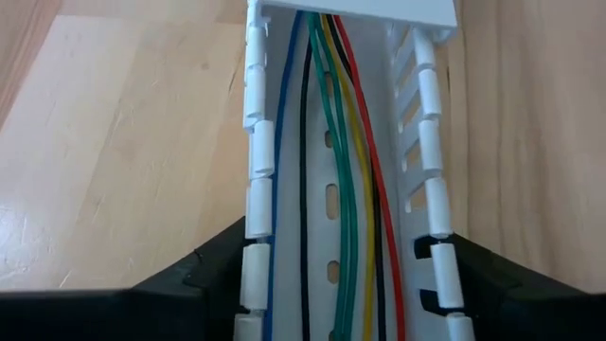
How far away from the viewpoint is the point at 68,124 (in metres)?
0.129

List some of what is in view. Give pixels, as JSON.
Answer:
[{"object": "cables", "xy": [341, 189]}]

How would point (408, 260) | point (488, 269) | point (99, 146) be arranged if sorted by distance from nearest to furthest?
point (488, 269)
point (408, 260)
point (99, 146)

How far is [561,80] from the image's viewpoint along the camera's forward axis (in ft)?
0.442

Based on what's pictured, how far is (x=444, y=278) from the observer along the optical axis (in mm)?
75

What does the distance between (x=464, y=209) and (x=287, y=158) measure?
73mm

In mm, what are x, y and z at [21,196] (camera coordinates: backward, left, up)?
(-121, 113, -9)

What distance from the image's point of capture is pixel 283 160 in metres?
0.119

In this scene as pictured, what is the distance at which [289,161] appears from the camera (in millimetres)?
119

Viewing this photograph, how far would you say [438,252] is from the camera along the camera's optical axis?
7.6 cm

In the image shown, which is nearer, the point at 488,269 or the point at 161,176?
the point at 488,269

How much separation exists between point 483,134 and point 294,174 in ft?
0.271

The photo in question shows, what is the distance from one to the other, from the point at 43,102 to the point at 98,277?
3.15 inches

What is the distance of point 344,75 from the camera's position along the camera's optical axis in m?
0.124

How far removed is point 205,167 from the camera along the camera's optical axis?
12.5 cm

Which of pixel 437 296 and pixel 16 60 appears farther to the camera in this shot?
pixel 16 60

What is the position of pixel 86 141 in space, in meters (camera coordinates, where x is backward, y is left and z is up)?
(-0.128, 0.092, 0.013)

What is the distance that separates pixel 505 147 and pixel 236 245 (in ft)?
0.383
